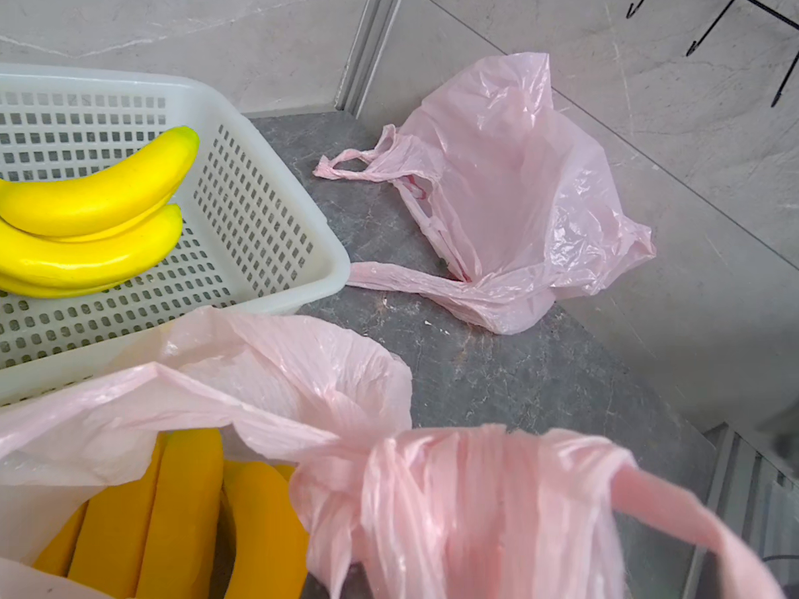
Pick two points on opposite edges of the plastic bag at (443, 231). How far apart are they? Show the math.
Real span ≈ 30.2 cm
Endpoints: (353, 284), (596, 142)
Apparent span = √((596 - 353)² + (284 - 142)²) = 281 px
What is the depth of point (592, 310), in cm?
64.8
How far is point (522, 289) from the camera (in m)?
0.466
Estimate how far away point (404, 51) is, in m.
0.712
